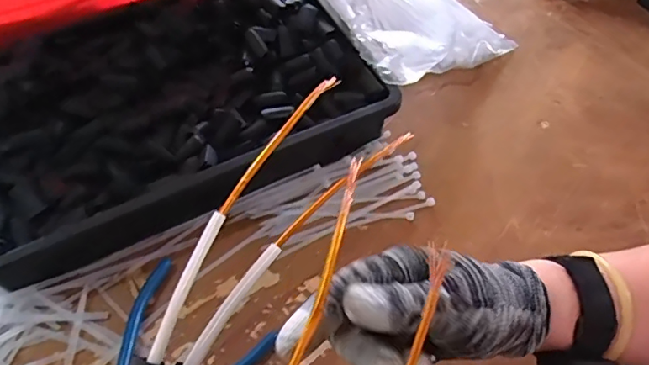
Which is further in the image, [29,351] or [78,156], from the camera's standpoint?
[78,156]

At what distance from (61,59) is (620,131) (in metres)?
0.556

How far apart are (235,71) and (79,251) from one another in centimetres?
21.5

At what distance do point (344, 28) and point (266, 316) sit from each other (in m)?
0.279

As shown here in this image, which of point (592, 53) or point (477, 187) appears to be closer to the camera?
point (477, 187)

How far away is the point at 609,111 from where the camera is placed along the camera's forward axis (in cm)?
50.8

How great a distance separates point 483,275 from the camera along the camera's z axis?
0.271m

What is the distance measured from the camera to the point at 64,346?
1.300 ft

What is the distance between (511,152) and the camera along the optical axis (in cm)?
48.3

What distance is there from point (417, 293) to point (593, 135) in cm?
34.2

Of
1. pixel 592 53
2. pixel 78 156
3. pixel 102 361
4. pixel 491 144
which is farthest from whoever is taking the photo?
pixel 592 53

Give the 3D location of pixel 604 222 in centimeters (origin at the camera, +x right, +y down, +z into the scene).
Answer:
(25.5, 3.6, 44.0)

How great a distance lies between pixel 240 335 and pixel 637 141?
0.423 metres

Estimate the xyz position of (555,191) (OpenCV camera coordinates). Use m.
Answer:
(0.217, 0.008, 0.459)

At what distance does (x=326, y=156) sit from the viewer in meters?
0.477

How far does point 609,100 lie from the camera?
1.686 feet

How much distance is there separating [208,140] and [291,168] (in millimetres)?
78

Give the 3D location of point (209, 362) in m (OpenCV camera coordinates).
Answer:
(-0.086, 0.137, 0.389)

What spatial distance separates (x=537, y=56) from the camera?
1.830 ft

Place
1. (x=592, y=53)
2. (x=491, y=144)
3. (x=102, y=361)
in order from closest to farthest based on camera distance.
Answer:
(x=102, y=361), (x=491, y=144), (x=592, y=53)

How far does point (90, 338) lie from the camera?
0.400m

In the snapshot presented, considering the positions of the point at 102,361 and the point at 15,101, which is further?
the point at 15,101

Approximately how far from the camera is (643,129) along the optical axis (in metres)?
0.496
